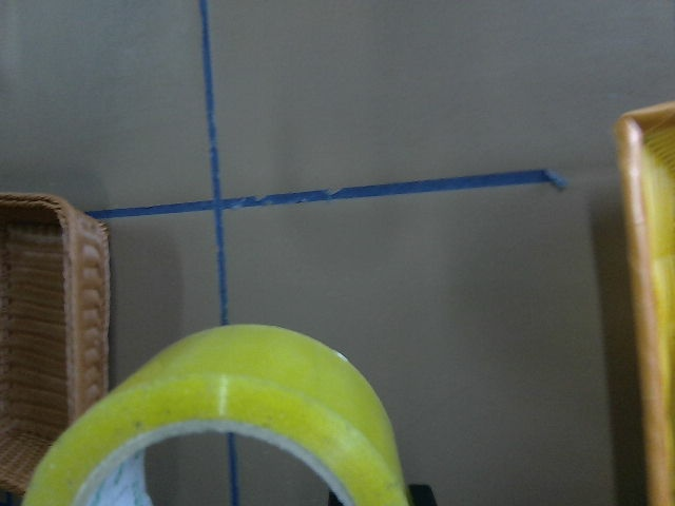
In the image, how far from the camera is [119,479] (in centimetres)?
11.9

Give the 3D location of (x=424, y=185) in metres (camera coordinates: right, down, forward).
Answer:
(0.071, -0.055, 0.402)

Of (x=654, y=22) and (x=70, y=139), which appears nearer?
(x=654, y=22)

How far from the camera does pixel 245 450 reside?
0.492 metres

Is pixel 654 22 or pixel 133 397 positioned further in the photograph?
pixel 654 22

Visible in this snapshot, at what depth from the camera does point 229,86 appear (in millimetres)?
482

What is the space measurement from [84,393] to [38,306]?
165 millimetres

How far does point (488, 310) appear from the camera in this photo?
383 mm

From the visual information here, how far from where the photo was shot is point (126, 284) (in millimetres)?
556

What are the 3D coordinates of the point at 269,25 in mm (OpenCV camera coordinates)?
(-65, -212, 459)

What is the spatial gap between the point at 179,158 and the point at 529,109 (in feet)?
1.130

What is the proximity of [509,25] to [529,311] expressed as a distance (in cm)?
21.6

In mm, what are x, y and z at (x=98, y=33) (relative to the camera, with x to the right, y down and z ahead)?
(-275, -251, 558)

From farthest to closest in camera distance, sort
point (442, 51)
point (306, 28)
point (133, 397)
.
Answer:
point (306, 28)
point (442, 51)
point (133, 397)

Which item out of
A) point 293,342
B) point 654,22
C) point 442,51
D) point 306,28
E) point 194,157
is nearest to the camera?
point 293,342

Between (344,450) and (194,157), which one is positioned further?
(194,157)

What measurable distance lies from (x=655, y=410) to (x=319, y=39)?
14.87 inches

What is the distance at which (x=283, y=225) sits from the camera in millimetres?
461

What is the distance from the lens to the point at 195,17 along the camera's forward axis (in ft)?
1.627

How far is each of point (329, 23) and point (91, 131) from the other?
0.320 meters

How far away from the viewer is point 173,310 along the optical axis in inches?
20.74

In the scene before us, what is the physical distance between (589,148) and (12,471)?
70.1 cm

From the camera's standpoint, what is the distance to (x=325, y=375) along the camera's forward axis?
0.126m
